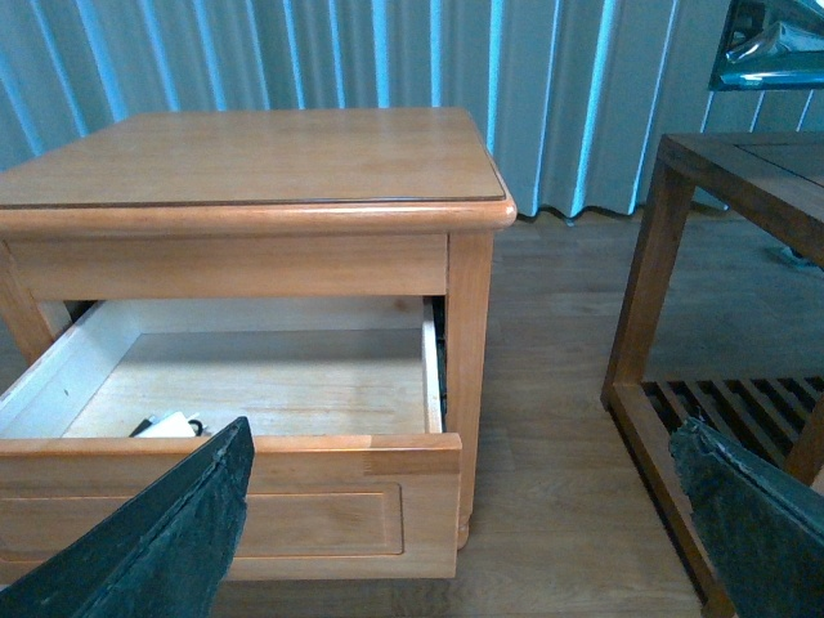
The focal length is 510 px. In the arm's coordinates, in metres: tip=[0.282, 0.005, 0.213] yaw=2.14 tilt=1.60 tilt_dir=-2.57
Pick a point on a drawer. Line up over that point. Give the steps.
Drawer: pixel (330, 379)
Going straight down, the gripper lands: below the image
Offset right in the image ≈ -0.101 m
Offset up in the image ≈ 0.356 m
Image right, in the arm's axes = (cos(yaw), sin(yaw)) = (cos(2.14), sin(2.14)) = (-0.539, 0.842)
Image up, in the arm's axes = (-sin(yaw), cos(yaw)) = (-0.842, -0.539)
Move = offset right × image right + offset up × image up = -0.101 × (-0.539, 0.842) + 0.356 × (-0.842, -0.539) = (-0.245, -0.277) m
Goal = tip + move = (0.282, 0.005) + (-0.245, -0.277) = (0.037, -0.272) m
Length of the move = √((-0.245)² + (-0.277)²) = 0.370 m
Lined up before moving (within 0.02 m)? 0.370 ≥ 0.02, so no
